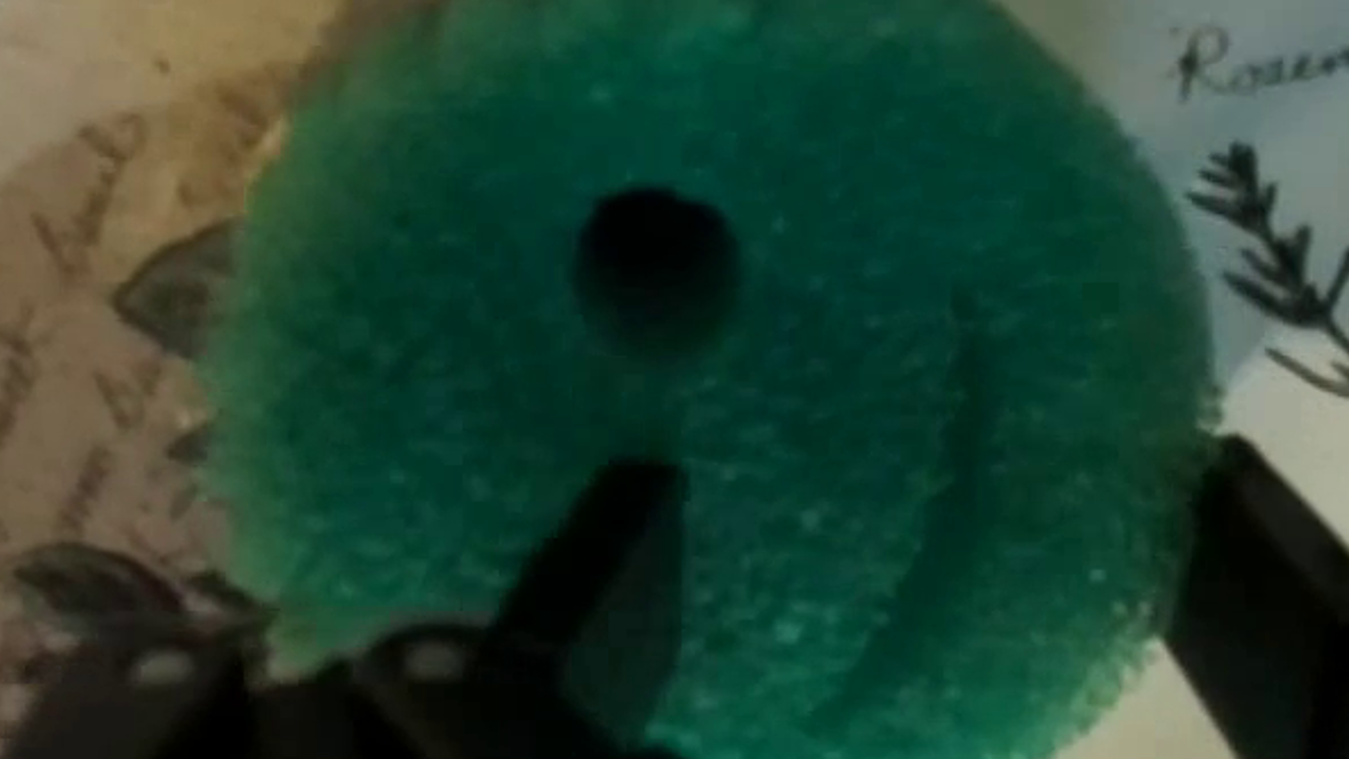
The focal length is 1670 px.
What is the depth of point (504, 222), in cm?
15.0
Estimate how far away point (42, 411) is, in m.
0.196
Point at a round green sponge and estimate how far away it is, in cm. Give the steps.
Location: (714, 215)
Edges: (269, 170), (1181, 527)
Apparent size = sqrt((1181 - 269)^2 + (527 - 170)^2) = 979 px
Physical size ≈ 9.2 cm
Distance from the camera = focal length * physical size / apparent size = 1670 * 9.2 / 979 = 15.7 cm
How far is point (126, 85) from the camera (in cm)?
18.1
